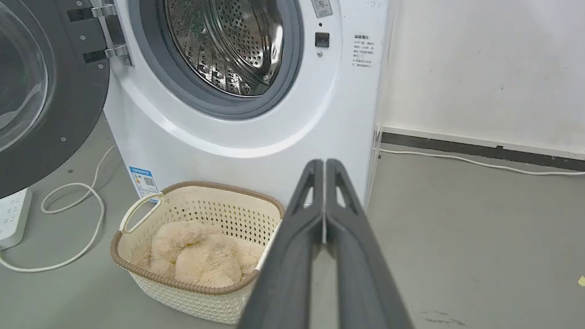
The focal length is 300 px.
The camera sees the spot at pixel (489, 92) at a depth of 875 mm.
Along the camera's viewing axis, the spot at pixel (502, 122) is 911 mm out.
The spot at pixel (576, 241) and the spot at pixel (502, 122) are 401 mm apart.
Given the spot at pixel (576, 241) and the spot at pixel (347, 110), the farther one from the lens is the spot at pixel (576, 241).
